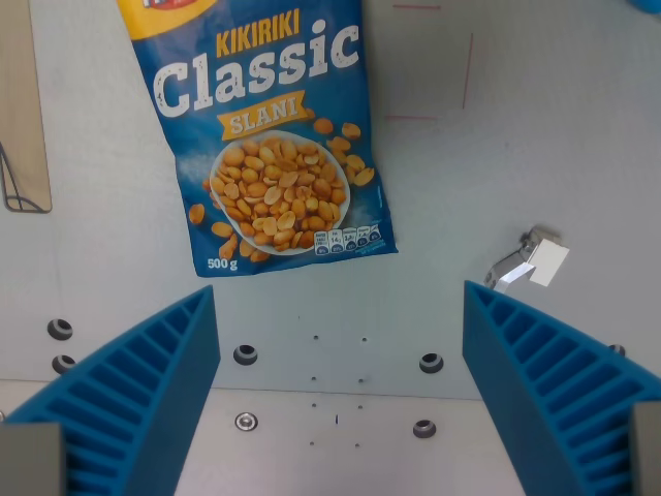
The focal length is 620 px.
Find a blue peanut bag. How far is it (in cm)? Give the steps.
Position in the image: (255, 82)
Opposite edges: (168, 139), (369, 110)
Size in pixels = sqrt((369 - 168)^2 + (139 - 110)^2) = 203 px
True size ≈ 11.8 cm
Depth = focal length * true size / size in pixels = 620 * 11.8 / 203 = 36.0 cm
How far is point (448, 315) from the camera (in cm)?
43.8
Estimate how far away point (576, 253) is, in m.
0.42
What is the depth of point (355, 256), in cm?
39.4
